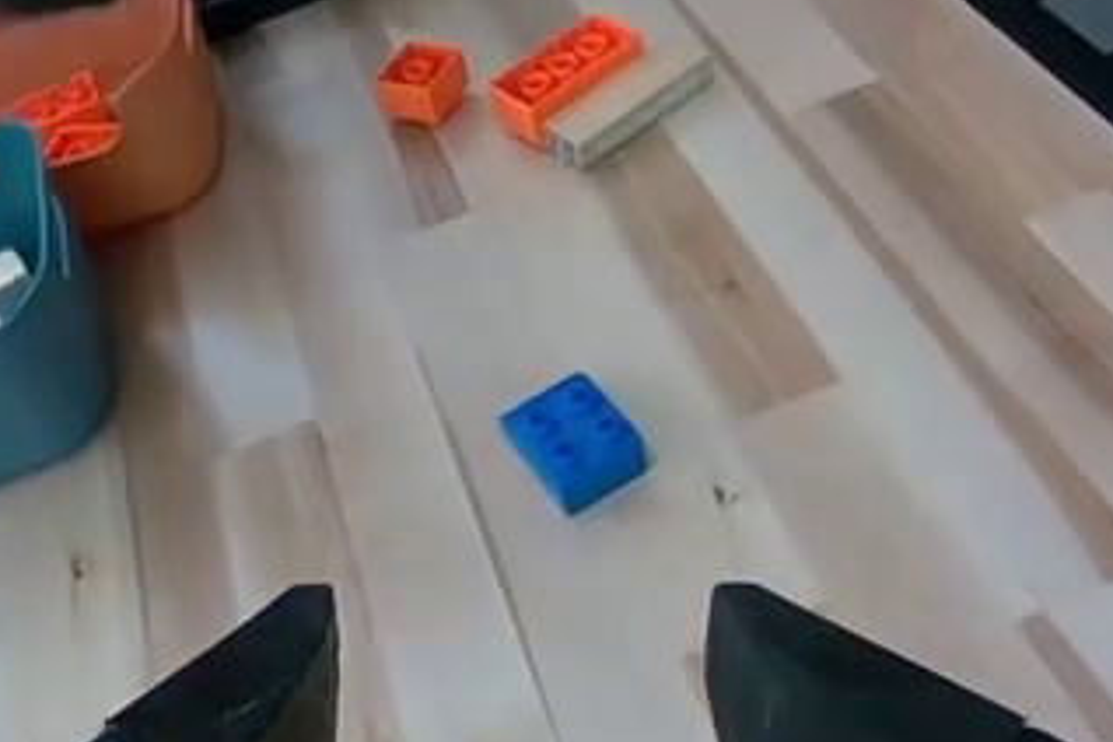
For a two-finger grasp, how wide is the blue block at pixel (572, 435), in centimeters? 3.4 cm
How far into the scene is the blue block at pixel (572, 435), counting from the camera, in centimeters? 38.2 cm
